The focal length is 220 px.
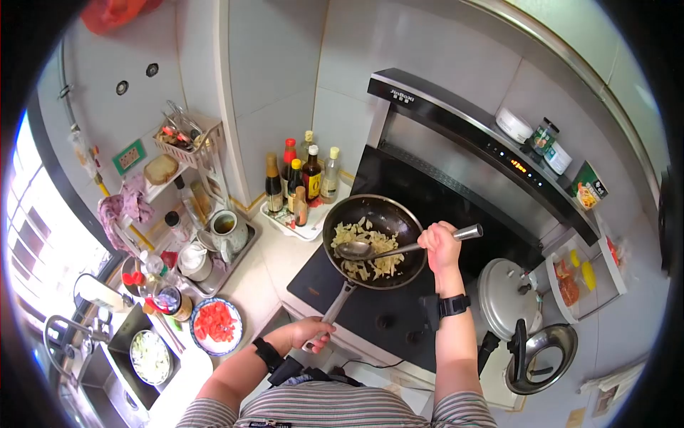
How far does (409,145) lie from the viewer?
85.44 inches

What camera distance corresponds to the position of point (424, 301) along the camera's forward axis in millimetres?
348

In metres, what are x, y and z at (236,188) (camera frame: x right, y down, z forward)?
(-0.375, -0.116, 0.711)

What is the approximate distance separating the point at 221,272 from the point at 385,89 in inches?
29.05

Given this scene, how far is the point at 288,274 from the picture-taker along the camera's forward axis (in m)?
0.688

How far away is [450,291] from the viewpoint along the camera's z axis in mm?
352

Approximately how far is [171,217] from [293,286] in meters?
0.520

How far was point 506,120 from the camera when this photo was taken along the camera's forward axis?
0.382 m

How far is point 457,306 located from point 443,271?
0.072 metres

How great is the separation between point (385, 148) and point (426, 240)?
41.8cm

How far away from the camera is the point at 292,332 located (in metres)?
0.391

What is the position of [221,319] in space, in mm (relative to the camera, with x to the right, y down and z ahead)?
(-361, 295, 539)

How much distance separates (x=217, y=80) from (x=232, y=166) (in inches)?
11.33

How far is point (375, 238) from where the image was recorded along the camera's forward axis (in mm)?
741

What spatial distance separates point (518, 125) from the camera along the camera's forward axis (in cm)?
36.6

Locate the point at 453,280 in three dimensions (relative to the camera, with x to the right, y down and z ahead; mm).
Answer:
(206, 108, 355)

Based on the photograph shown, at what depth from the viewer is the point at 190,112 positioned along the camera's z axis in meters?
0.495
